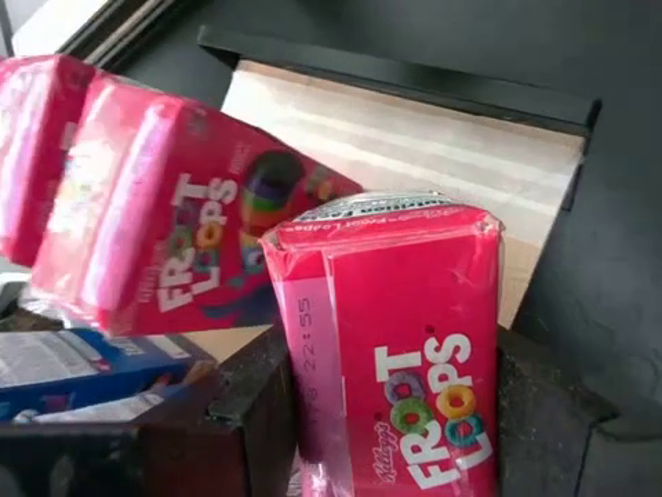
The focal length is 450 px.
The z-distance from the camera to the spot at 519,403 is 76 millimeters.
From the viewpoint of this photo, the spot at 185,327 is 148 millimeters away.
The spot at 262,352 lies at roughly 81 millimeters from the camera.
